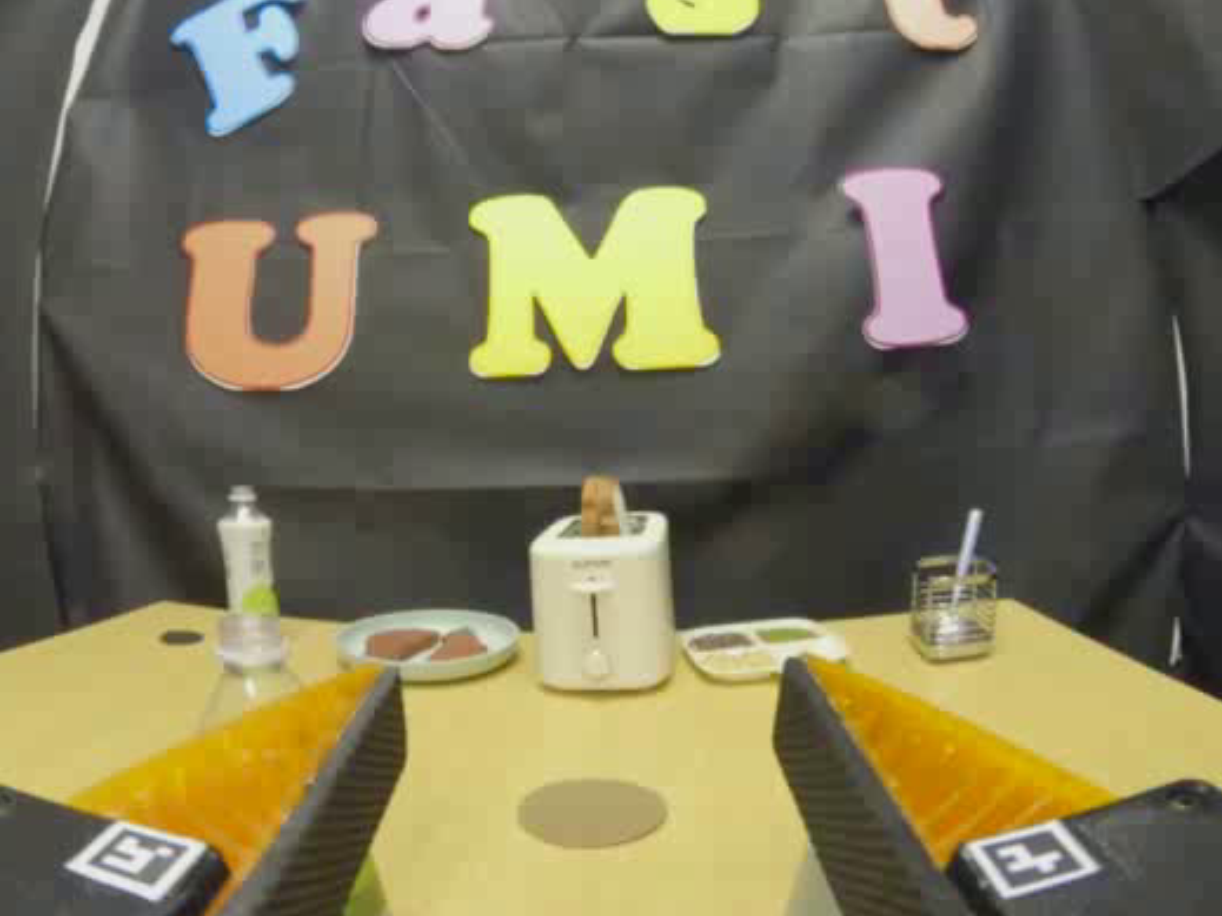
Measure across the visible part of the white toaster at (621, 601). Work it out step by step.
Real span: about 12.3 cm
Opposite edges: (534, 608), (672, 597)
Span in pixels = sqrt((672 - 534)^2 + (608 - 597)^2) = 138 px
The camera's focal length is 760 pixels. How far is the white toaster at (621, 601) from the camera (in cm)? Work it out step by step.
Distance from the camera = focal length * real span / span in pixels = 760 * 12.3 / 138 = 67.7 cm
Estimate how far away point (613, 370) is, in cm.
101.7
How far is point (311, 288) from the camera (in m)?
1.051
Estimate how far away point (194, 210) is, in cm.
107.2
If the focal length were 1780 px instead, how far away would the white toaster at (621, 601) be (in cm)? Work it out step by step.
Distance from the camera = focal length * real span / span in pixels = 1780 * 12.3 / 138 = 158.7 cm
